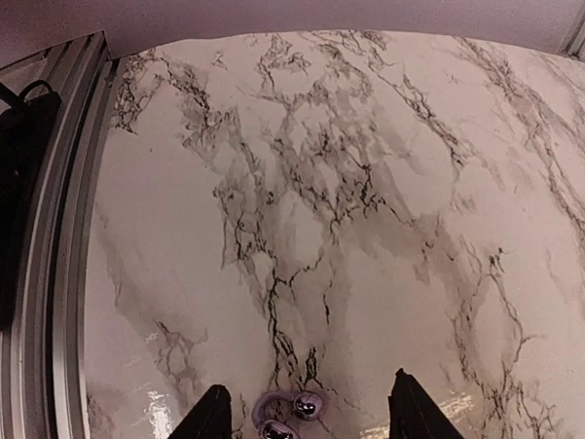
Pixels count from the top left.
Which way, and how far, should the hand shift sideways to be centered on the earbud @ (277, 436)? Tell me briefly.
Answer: Probably 10 millimetres left.
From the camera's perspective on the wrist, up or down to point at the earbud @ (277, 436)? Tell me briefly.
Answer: Should be down.
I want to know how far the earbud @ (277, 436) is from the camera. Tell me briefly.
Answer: Its depth is about 108 millimetres.
